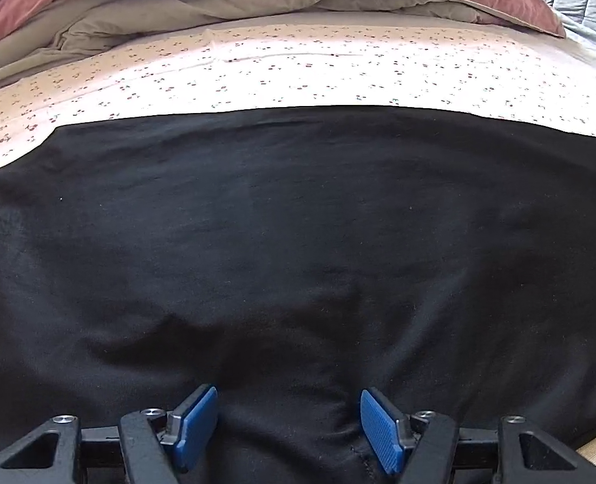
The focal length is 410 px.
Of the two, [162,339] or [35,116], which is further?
[35,116]

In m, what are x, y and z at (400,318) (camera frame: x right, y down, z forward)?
(0.045, 0.033, 0.171)

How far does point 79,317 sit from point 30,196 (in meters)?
0.120

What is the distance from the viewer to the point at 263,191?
0.227 m

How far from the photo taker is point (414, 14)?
68.9 centimetres

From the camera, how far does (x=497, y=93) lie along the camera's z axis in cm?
38.0

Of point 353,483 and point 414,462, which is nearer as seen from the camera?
point 414,462

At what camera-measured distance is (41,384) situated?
0.462 ft

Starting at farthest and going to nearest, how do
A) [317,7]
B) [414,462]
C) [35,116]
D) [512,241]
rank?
1. [317,7]
2. [35,116]
3. [512,241]
4. [414,462]

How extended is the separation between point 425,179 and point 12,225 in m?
0.259

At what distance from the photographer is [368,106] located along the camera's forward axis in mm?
301

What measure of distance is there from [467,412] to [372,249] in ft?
0.295

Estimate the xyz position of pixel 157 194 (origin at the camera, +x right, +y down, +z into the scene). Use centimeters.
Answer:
(-8.1, -2.9, 22.6)

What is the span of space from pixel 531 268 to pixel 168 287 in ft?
0.606

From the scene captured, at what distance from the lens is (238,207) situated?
217 mm

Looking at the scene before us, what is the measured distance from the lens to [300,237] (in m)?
0.202

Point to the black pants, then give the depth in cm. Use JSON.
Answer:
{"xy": [290, 257], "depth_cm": 19.2}

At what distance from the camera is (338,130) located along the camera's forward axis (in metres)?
0.275

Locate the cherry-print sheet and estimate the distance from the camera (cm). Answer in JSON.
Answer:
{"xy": [301, 73], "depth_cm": 38.0}
